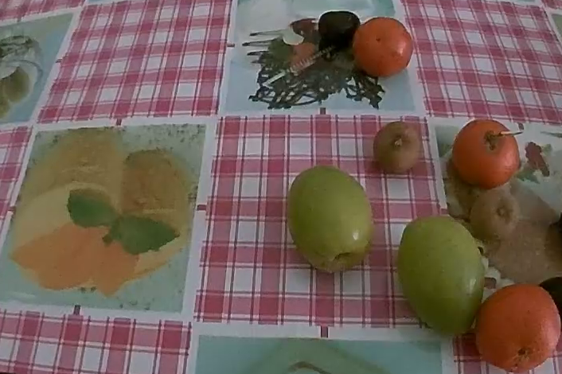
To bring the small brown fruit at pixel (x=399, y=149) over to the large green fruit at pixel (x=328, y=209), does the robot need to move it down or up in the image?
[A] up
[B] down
B
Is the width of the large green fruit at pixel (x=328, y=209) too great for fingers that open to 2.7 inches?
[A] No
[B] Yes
A
